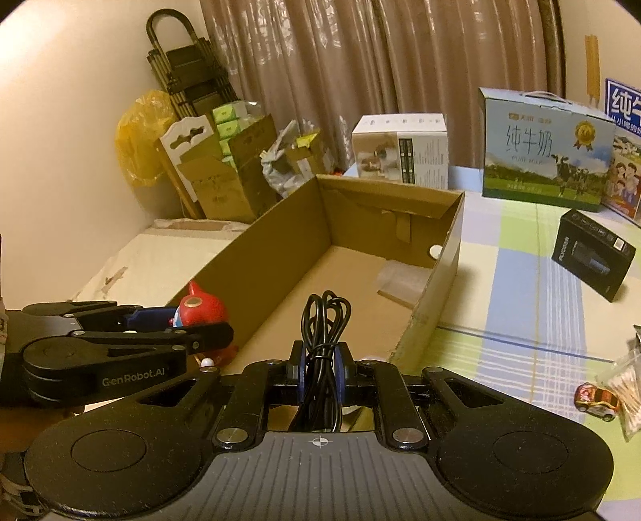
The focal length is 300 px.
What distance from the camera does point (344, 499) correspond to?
0.131 feet

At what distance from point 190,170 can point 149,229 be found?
0.521m

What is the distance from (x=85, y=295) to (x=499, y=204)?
5.154 feet

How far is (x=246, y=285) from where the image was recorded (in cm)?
34.9

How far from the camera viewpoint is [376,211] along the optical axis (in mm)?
386

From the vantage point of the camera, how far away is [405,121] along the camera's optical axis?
0.514m

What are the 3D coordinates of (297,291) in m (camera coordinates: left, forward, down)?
(0.033, 0.420, 0.022)

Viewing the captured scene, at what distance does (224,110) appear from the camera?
3.860 feet

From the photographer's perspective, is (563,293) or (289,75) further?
(289,75)

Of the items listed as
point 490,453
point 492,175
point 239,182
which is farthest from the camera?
point 239,182

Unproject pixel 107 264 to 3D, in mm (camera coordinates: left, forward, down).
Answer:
(1079, 1233, -62)

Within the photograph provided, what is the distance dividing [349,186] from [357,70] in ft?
4.113

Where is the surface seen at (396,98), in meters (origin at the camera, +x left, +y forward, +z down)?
(-0.361, 1.223, -0.855)

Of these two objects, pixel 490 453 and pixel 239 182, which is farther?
pixel 239 182

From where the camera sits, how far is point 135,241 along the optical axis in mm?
1339

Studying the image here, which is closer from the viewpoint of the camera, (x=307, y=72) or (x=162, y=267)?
(x=162, y=267)

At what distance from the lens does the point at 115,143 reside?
108.4cm

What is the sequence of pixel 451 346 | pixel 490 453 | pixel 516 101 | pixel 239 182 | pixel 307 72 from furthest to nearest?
pixel 307 72
pixel 239 182
pixel 516 101
pixel 451 346
pixel 490 453

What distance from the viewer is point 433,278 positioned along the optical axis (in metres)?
0.226

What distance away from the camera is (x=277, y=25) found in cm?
114.9

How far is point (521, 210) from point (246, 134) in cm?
100.3

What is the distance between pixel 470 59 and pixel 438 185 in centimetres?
102.2

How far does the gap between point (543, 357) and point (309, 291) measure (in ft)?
1.046
